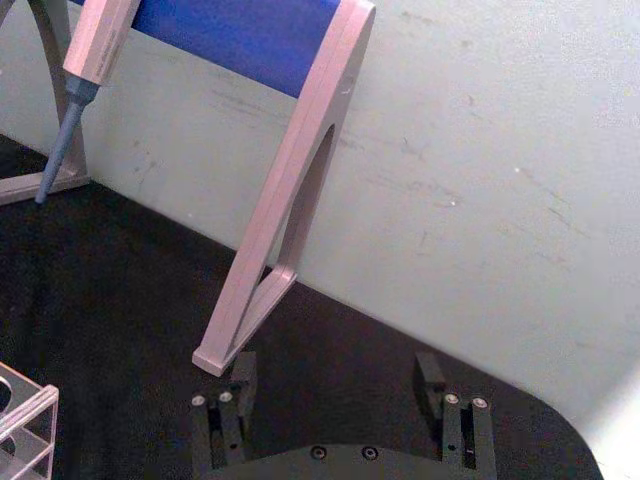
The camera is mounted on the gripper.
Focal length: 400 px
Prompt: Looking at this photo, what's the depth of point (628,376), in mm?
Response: around 397 millimeters

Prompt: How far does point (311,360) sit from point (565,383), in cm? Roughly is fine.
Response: around 28 centimeters

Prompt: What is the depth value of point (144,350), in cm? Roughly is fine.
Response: around 30 centimeters

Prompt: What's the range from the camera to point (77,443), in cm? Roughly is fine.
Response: around 23 centimeters

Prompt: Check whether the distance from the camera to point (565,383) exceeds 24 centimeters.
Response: yes

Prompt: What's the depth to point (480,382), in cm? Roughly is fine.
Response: around 41 centimeters

